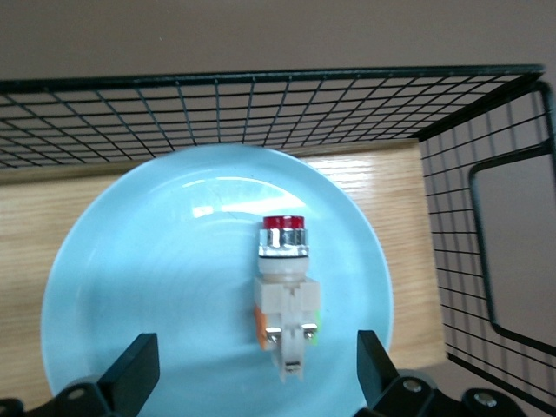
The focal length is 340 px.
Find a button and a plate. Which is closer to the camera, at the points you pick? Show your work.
Button: pixel (284, 294), depth ≈ 18.9 cm
Plate: pixel (156, 277), depth ≈ 21.0 cm
Compare the depths: 18.9 < 21.0
Answer: button
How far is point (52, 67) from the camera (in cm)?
33.3
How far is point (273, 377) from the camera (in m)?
0.219
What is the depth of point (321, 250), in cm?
22.8
